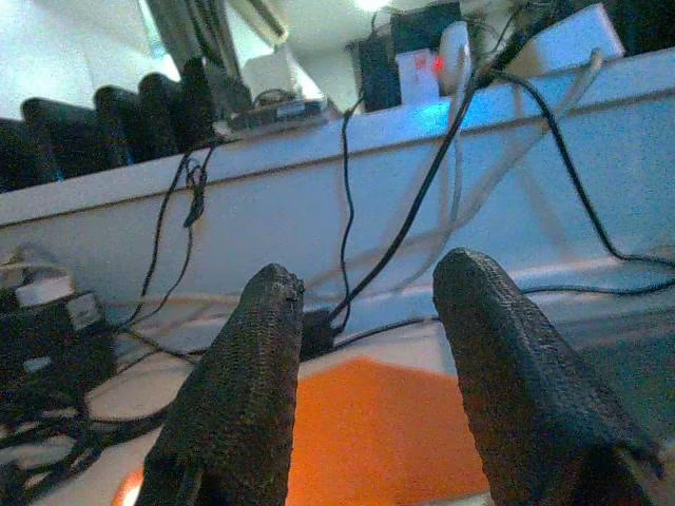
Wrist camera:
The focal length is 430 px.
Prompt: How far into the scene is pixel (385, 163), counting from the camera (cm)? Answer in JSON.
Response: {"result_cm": 44.4}

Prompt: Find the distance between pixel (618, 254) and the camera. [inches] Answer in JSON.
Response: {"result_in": 17.0}

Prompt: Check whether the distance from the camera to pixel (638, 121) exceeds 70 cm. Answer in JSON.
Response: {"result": false}

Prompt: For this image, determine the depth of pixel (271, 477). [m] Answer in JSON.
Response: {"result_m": 0.065}

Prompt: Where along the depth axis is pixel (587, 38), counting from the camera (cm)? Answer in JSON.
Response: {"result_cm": 37.2}

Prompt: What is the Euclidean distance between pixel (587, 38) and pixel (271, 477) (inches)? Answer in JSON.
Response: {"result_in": 17.5}

